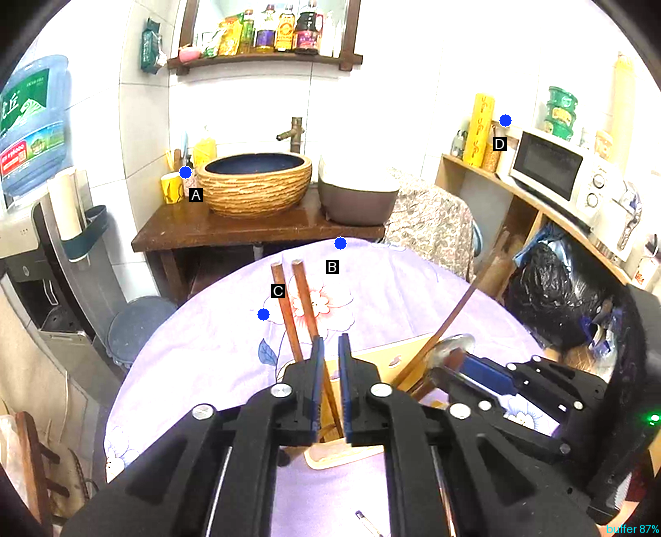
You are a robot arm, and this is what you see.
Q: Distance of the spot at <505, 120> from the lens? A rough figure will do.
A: 82 centimetres
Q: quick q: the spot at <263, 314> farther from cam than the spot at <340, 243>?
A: no
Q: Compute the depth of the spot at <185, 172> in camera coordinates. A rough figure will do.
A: 78 centimetres
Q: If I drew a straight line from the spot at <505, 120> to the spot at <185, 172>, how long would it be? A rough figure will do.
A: 142 centimetres
